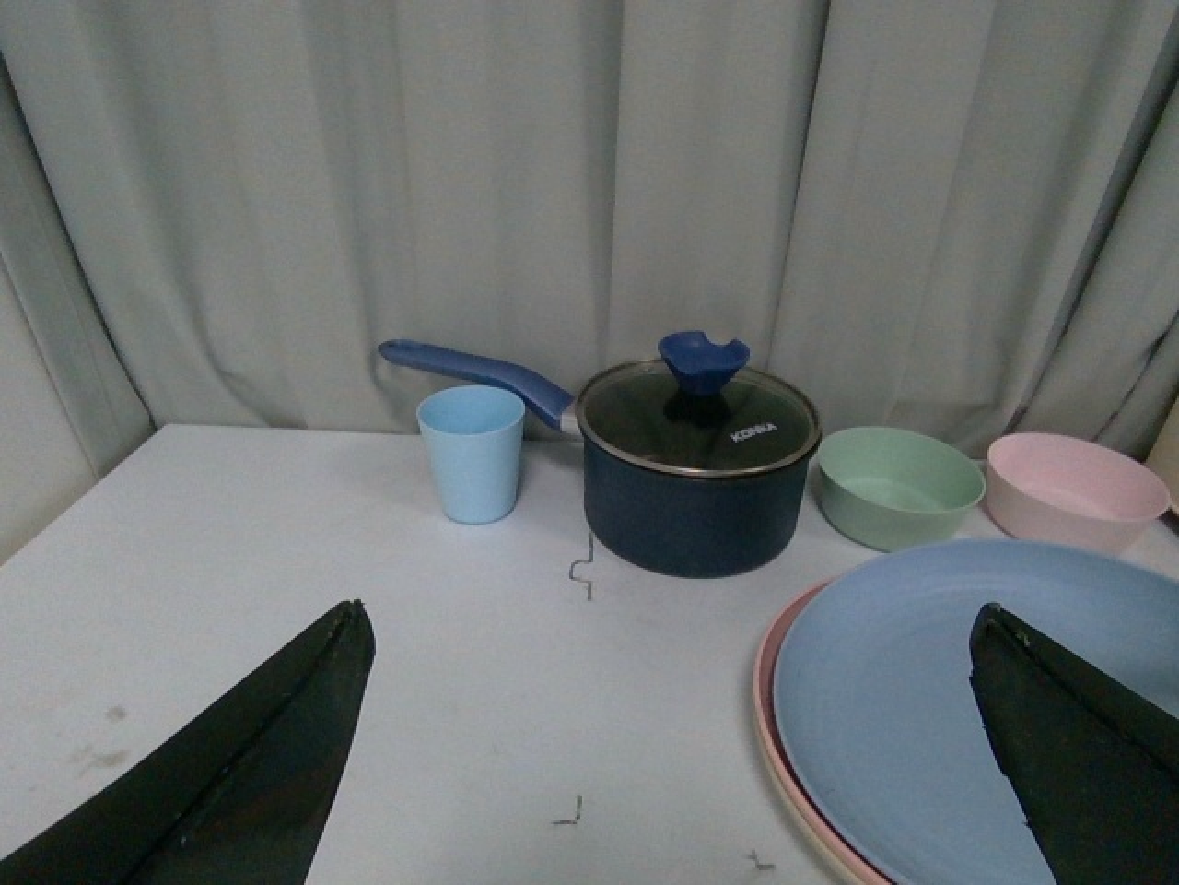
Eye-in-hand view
If someone blew on the pink bowl at (1098,489) from the side facing the middle of the photo, which way would it drift in the image, left or right?
=> Right.
Taking x to grow rightward, would the offset dx = x_centre - x_object for the pink plate at (837,852) be positive or negative?
=> Negative.
